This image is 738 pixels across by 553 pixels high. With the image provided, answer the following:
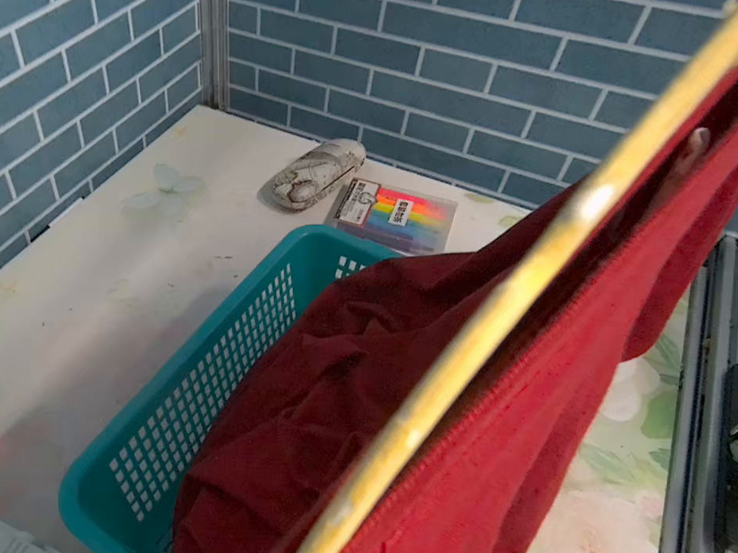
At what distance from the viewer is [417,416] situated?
0.094 meters

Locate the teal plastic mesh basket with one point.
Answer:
[179, 403]

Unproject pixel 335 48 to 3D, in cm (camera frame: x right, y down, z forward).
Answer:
(-5.9, -30.0, 80.6)

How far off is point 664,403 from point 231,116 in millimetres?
649

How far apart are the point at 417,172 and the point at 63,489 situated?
695mm

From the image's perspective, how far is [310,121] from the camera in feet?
2.874

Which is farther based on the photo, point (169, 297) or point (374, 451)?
point (169, 297)

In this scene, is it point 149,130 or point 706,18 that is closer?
point 706,18

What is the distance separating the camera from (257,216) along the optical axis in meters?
0.685

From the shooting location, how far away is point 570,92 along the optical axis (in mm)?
763

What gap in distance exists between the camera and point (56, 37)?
56.2cm

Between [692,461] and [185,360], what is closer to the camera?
[185,360]

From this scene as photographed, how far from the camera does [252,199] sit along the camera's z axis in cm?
70.7

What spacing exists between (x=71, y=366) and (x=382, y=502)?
47.9 centimetres

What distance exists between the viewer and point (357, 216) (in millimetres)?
694

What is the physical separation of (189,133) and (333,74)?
0.226 meters

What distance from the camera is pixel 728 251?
78.2cm

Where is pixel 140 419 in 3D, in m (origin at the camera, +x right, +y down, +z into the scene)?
(-0.163, 0.096, 0.345)
